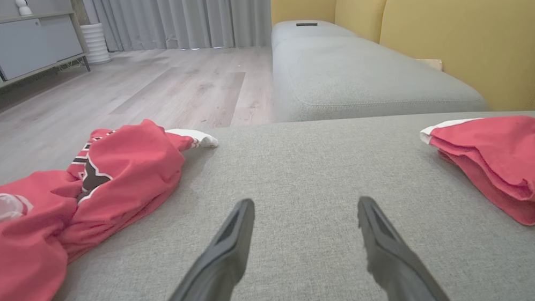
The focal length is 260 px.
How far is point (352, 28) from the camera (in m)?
1.985
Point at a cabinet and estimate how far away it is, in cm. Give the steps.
Pixel: (25, 43)
Endpoints: (24, 20), (39, 69)
Apparent span = √((39 − 24)² + (69 − 20)²) = 51 px
True span ≈ 33.0 cm
Depth = focal length × true span / apparent span = 260 × 33.0 / 51 = 168.2 cm
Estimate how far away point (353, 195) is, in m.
0.273
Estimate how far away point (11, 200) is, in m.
0.203
